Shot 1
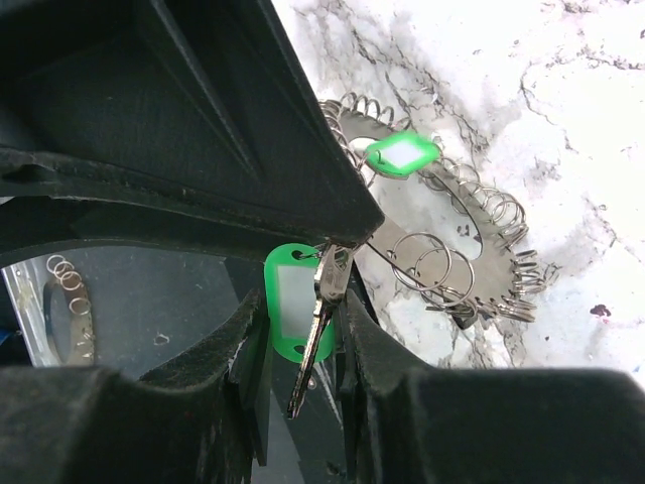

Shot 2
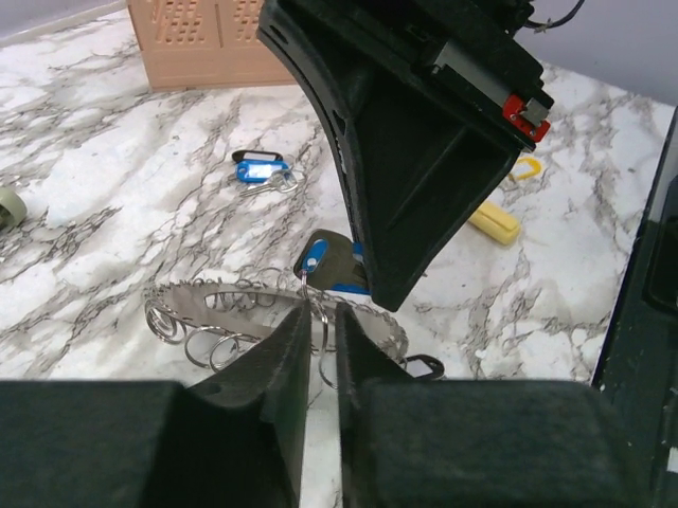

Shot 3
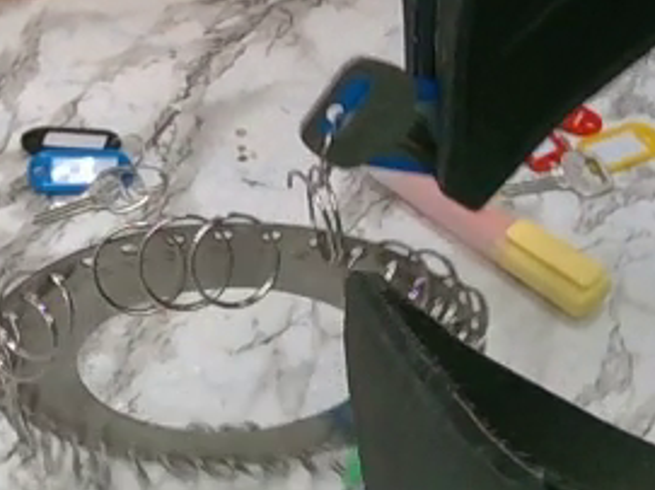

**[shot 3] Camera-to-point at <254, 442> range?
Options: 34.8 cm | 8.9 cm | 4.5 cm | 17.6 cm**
34.8 cm

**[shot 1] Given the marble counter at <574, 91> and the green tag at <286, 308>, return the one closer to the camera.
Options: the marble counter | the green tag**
the green tag

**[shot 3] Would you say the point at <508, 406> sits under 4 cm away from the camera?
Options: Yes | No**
No

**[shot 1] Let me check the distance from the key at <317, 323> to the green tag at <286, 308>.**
1.1 cm

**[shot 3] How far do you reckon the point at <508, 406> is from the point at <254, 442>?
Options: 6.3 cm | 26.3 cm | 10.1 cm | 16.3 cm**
26.3 cm

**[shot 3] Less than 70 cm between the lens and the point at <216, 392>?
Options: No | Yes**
Yes

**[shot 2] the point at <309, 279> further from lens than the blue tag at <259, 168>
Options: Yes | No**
No

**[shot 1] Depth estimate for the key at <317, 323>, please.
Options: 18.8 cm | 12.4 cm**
12.4 cm

